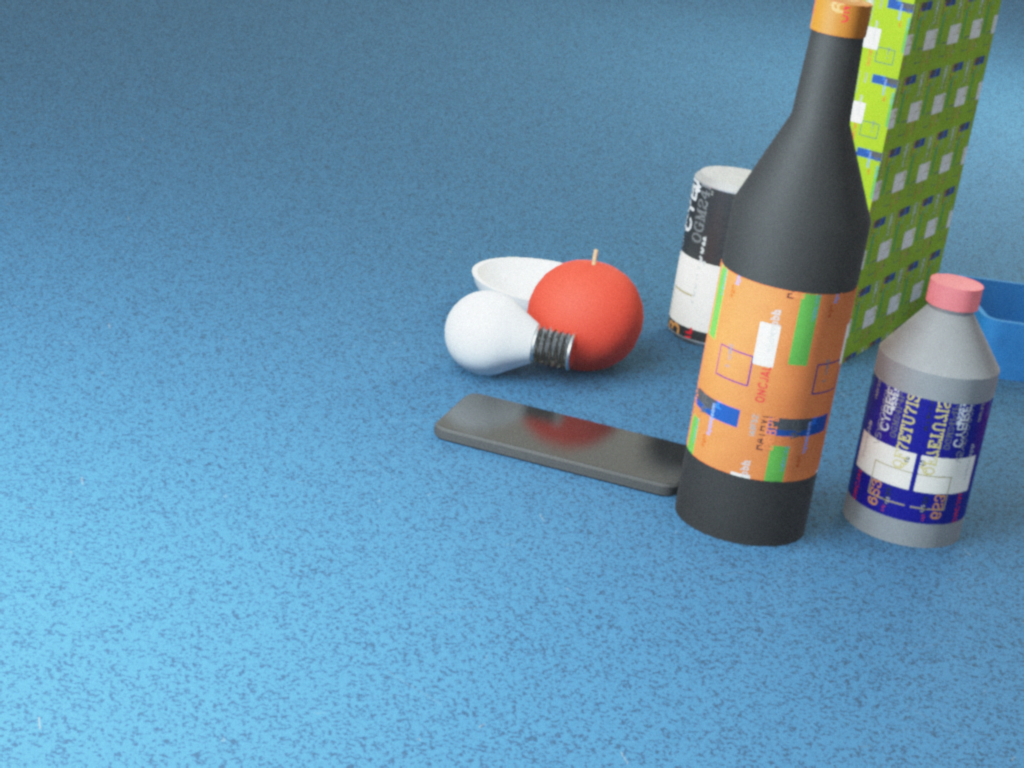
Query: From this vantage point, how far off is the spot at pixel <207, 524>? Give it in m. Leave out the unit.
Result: 1.032
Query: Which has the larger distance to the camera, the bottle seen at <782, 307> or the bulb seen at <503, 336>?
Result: bulb
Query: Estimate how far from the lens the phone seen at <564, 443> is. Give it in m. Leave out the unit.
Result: 1.193
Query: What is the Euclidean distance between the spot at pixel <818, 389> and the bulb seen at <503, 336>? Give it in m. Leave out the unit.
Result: 0.262
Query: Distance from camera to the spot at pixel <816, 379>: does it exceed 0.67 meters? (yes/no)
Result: yes
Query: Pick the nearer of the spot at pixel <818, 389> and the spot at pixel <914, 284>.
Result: spot at pixel <818, 389>
